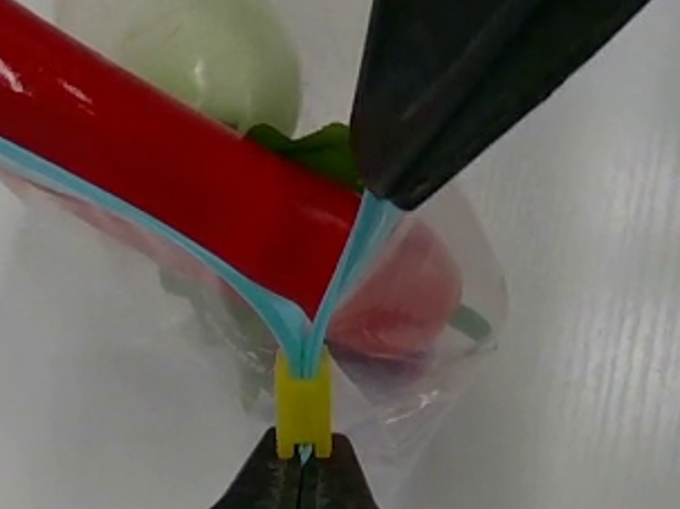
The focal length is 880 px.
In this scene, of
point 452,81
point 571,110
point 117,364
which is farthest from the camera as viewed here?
point 571,110

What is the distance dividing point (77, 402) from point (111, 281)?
41 mm

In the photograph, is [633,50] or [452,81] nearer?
[452,81]

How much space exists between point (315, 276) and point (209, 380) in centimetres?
14.5

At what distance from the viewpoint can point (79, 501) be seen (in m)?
0.27

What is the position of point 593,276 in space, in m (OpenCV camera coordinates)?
(0.084, 0.008, 0.291)

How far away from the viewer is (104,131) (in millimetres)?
138

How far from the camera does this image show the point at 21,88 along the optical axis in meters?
0.13

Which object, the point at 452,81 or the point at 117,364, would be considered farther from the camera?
the point at 117,364

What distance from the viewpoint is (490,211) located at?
29.6 centimetres

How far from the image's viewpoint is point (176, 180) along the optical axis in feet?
0.47

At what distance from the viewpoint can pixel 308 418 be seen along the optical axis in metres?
0.12

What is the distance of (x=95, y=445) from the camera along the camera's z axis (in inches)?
10.82

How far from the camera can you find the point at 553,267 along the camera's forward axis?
292 millimetres

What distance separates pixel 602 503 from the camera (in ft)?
0.89

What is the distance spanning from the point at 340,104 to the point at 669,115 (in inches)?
4.45

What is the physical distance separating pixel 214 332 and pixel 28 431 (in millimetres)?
67

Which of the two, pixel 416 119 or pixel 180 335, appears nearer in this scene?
pixel 416 119

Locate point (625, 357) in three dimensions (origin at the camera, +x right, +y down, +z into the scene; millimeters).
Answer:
(93, 34, 284)

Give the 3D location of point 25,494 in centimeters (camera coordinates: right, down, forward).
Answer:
(-9.9, 7.6, 27.1)

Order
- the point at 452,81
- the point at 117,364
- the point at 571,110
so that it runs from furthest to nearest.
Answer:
the point at 571,110
the point at 117,364
the point at 452,81

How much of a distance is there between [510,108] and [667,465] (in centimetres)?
23.0
